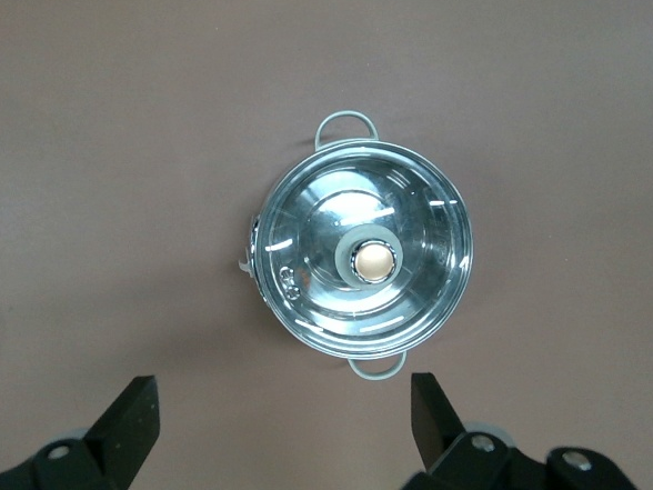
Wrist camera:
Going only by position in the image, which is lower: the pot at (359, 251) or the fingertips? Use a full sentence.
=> The fingertips are lower in the image.
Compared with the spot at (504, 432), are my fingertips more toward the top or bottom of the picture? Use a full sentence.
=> The fingertips are nearer the top of the picture than the spot at (504, 432).
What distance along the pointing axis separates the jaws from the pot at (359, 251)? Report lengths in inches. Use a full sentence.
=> The approach-axis offset between the TCP and the pot at (359, 251) is 10.2 inches.
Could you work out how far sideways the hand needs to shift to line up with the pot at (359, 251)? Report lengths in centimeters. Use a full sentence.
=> The sideways correction needed to align the end effector with the pot at (359, 251) is 5.8 centimeters right.
